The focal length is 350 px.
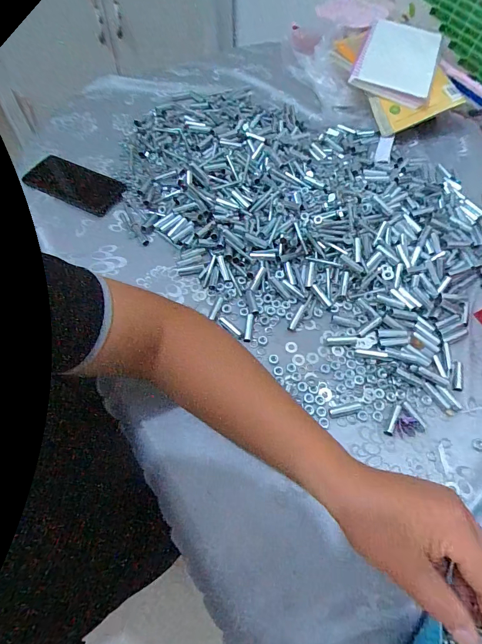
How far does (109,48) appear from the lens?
1158mm

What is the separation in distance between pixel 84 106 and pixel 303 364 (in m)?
0.68

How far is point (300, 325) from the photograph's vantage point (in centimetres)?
48.9

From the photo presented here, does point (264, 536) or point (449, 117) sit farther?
point (449, 117)

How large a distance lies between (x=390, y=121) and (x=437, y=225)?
0.27 metres

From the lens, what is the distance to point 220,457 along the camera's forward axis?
40.0 cm

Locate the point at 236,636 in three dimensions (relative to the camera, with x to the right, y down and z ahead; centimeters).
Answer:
(-0.4, 29.7, 33.2)

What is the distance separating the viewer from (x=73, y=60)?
2.434ft

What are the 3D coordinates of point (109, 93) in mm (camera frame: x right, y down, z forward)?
(-269, -467, 718)

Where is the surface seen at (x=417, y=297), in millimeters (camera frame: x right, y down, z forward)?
(252, -35, 502)

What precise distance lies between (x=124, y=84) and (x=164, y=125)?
6.76 inches

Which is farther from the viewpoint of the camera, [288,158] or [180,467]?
[288,158]

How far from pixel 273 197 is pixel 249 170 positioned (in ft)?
0.23

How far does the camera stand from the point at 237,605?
0.34 m

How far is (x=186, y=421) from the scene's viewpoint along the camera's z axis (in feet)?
1.37

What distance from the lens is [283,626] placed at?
0.33m

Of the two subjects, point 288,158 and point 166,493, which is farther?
point 288,158

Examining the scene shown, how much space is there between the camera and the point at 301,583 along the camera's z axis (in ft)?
1.15

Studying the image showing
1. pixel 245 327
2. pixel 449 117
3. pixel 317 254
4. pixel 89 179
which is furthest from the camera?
pixel 449 117

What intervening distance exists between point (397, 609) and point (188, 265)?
46.2 cm

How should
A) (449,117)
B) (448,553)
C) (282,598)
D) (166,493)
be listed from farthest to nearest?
(449,117), (166,493), (282,598), (448,553)

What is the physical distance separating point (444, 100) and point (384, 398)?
0.61m

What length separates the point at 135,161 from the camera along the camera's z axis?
630 millimetres
